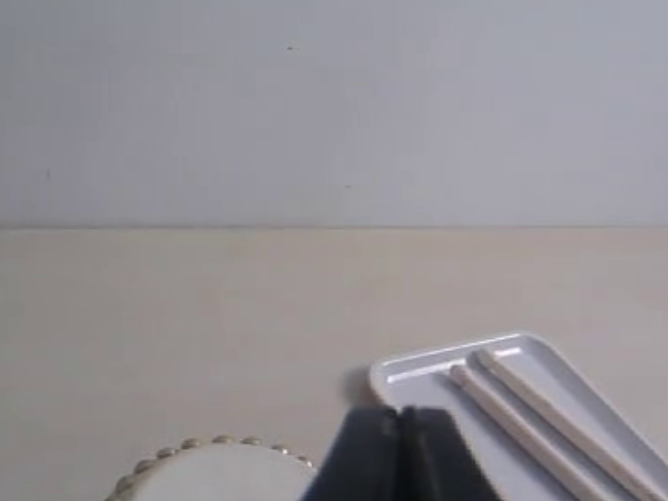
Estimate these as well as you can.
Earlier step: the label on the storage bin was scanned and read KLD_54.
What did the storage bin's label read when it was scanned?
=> KLD_54
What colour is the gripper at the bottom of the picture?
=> Black or very dark
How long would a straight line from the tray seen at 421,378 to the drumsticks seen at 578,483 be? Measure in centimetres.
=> 13.4
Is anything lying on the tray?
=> Yes, there are two sticks lying on it.
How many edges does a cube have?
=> A cube has 12 edges.
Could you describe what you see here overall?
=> A pale tabletop stands against a plain light grey wall. At the lower right is a white tray with two light-coloured sticks on it, and at the lower left is part of a round, pale object with gold-coloured studs along its edge. A dark gripper reaches in from the bottom.
